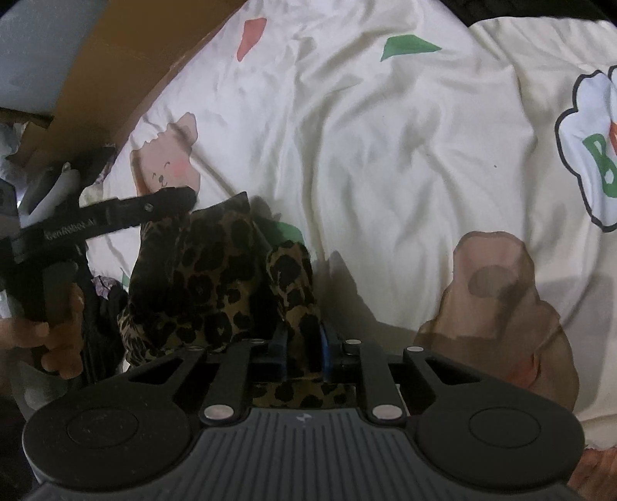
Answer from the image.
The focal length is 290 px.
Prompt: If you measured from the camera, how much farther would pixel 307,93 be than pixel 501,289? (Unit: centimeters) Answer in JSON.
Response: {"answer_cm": 8.4}

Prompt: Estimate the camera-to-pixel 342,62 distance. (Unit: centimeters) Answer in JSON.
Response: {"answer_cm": 21.1}

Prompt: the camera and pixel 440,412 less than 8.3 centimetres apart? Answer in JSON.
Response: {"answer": true}

